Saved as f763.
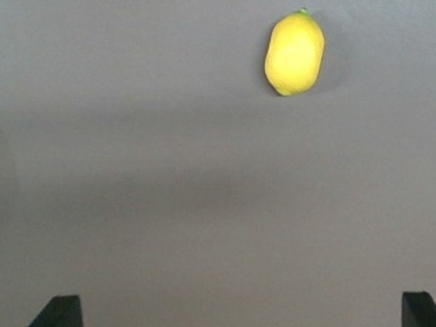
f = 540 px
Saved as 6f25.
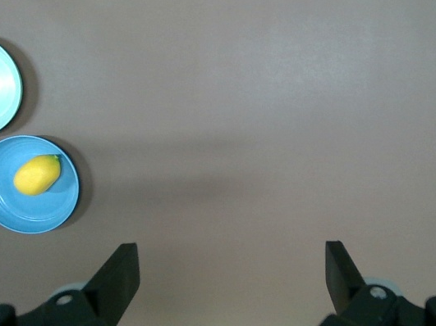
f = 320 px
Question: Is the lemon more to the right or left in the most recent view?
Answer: left

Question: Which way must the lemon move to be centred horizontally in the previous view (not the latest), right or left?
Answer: left

